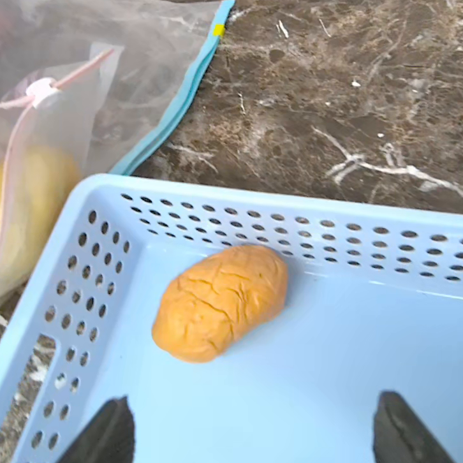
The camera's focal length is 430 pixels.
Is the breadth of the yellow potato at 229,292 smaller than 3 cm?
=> No.
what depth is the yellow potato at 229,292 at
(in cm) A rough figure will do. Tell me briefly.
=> Somewhere near 25 cm.
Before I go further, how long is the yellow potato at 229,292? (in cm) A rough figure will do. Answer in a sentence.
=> I'd say 9 cm.
